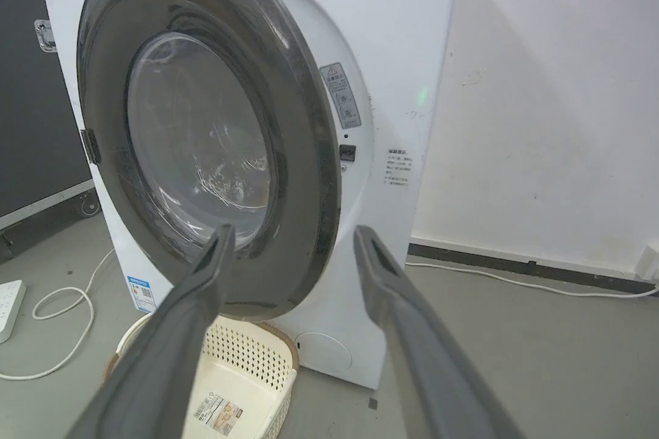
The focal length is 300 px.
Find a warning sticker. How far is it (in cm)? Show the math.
Position in the image: (340, 94)
Edge pixels: (329, 65), (353, 127)
Size in the image = sqrt((353 - 329)**2 + (127 - 65)**2) = 66 px
True size ~ 8.1 cm
Depth = focal length * true size / size in the image = 300 * 8.1 / 66 = 36.8 cm
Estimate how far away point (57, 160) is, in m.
1.10
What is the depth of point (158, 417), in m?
0.05
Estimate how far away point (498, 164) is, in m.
0.80
